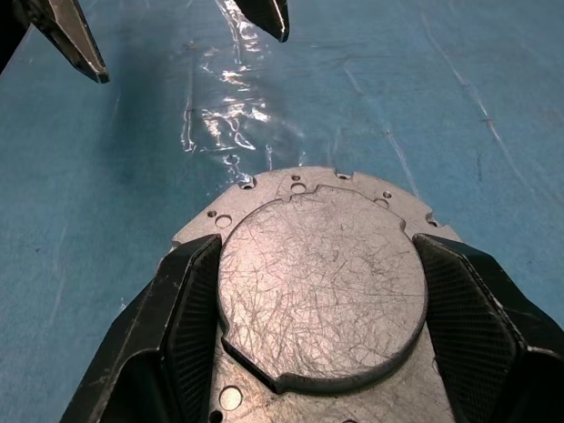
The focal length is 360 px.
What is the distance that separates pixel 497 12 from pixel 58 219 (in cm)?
34.7

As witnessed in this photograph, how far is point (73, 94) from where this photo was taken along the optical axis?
222 millimetres

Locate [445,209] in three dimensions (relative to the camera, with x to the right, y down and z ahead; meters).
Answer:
(0.075, -0.001, 0.166)

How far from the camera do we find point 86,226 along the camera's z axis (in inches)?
6.19

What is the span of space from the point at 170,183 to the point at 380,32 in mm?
202

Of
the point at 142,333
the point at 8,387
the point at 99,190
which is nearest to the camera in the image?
the point at 142,333

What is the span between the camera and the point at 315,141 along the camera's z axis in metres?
0.195

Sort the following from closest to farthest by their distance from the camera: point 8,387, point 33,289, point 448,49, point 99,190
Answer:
point 8,387 → point 33,289 → point 99,190 → point 448,49

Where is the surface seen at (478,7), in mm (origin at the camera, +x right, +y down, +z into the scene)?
(163, -169, 296)

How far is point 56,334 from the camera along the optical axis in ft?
0.419

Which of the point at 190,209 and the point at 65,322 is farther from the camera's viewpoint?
the point at 190,209

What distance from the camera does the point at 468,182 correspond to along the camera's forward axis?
17.6 centimetres

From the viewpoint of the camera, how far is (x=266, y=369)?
0.074m

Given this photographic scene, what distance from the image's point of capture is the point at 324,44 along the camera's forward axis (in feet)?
0.853

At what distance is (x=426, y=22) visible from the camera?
28.1 centimetres

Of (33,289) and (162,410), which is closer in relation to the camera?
(162,410)

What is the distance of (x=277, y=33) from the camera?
0.135m

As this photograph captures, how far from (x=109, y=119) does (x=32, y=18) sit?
3.93 inches

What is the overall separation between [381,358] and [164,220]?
0.115 metres

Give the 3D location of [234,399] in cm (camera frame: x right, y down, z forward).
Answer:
(-1.0, 4.0, 7.5)

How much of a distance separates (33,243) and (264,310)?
0.124 metres

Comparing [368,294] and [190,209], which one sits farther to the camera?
[190,209]

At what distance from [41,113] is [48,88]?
0.087 feet
